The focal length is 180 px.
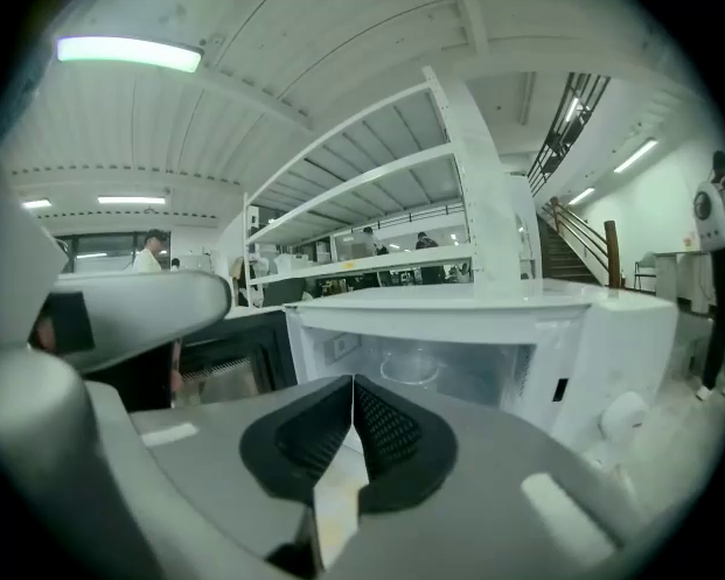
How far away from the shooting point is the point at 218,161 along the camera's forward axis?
1.838m

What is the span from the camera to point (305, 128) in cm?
152.0

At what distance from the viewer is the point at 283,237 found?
1.658 m

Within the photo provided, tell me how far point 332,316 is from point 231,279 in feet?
16.262

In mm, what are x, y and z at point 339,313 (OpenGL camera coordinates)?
(-28, -28, -209)

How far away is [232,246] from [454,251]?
5433 mm

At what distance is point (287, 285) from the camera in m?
0.930

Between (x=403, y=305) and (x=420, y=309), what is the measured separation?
0.056 feet

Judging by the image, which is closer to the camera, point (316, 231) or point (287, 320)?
point (287, 320)

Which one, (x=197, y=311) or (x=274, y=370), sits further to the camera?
(x=274, y=370)

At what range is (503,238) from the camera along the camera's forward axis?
2.687 ft

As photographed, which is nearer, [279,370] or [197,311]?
[197,311]

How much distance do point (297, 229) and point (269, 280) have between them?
0.518 metres

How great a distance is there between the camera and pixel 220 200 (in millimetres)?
2783

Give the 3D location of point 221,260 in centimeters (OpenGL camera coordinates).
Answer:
(-363.0, 76.0, -378.6)

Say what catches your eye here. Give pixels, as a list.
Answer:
- clear round vessel [410,369]

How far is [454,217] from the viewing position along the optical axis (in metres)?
5.053

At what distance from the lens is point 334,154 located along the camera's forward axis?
3.559ft
